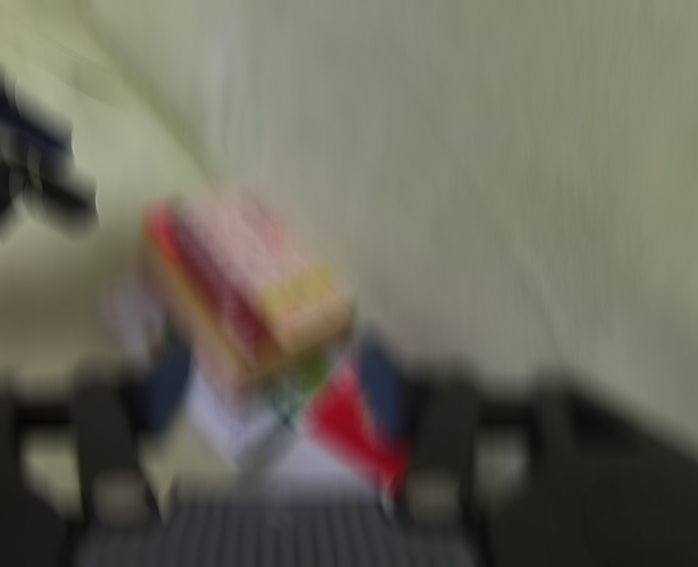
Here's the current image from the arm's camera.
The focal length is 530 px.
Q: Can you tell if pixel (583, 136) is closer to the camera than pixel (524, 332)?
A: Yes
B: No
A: A
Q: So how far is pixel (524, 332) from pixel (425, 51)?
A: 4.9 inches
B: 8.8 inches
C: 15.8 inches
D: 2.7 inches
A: A
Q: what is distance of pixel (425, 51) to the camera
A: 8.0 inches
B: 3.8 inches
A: A
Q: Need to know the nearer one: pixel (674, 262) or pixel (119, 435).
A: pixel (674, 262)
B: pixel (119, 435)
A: B
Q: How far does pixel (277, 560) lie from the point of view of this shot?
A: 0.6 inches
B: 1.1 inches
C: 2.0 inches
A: C
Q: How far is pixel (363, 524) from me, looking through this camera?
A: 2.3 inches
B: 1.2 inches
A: A
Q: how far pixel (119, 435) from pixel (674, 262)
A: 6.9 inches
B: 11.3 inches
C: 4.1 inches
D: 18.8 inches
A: A
